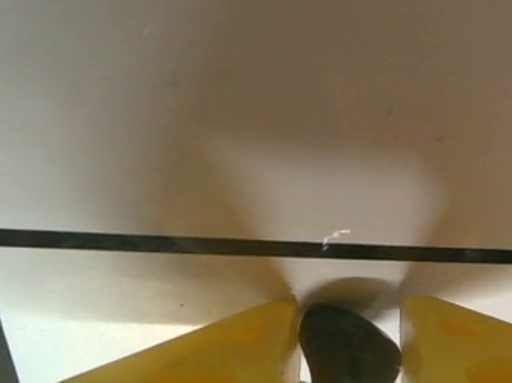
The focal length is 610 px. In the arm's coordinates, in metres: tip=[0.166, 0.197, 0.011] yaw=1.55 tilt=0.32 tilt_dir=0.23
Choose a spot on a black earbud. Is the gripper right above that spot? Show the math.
Black earbud: pixel (343, 353)
Going straight down, the gripper lands at: (348, 330)
Gap right in the image ≈ -0.001 m
Gap up in the image ≈ 0.002 m
Image right, in the arm's axes = (cos(yaw), sin(yaw)) = (cos(1.55), sin(1.55)) = (0.021, 1.000)
Image up, in the arm's axes = (-sin(yaw), cos(yaw)) = (-1.000, 0.021)
Move = gap right · image right + gap up · image up = -0.001 · (0.021, 1.000) + 0.002 · (-1.000, 0.021) = (-0.002, -0.001) m
Target = tip + move = (0.166, 0.197) + (-0.002, -0.001) = (0.164, 0.196) m
Distance to move = √((-0.002)² + (-0.001)²) = 0.002 m
Lined up (within 0.02 m)? 0.002 < 0.02, so yes
